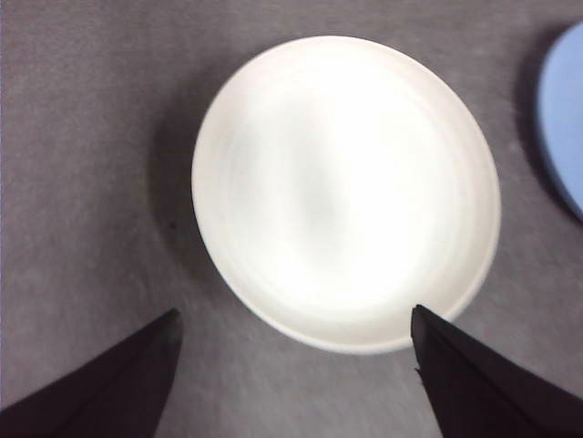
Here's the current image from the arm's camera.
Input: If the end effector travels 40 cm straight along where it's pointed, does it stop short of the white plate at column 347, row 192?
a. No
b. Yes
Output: a
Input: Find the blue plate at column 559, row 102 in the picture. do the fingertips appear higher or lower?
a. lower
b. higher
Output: a
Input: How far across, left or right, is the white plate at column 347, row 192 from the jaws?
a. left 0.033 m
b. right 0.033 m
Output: b
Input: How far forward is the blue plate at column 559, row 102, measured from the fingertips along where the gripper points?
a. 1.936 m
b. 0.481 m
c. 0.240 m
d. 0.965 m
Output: c
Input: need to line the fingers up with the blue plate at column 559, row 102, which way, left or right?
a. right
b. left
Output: a
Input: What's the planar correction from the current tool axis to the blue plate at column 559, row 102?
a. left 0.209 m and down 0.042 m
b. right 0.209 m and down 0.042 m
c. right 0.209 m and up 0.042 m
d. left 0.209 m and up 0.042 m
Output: c
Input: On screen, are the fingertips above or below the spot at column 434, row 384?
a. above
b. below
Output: a
